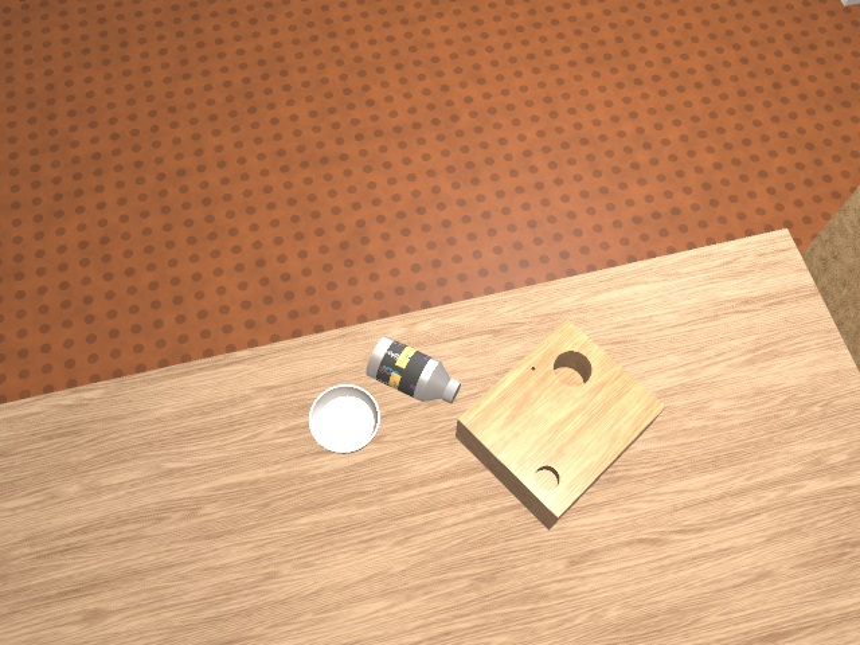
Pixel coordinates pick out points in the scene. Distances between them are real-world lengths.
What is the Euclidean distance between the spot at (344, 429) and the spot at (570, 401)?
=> 0.290 metres
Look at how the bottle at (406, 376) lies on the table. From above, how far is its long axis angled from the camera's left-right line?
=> 27 deg
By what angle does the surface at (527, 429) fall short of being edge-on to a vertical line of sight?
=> 90 deg
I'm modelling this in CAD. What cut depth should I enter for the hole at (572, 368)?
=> 0.056 metres
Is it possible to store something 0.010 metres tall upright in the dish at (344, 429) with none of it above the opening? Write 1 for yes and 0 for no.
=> 1
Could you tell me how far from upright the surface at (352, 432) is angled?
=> 90 deg
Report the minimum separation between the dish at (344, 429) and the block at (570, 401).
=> 0.097 metres
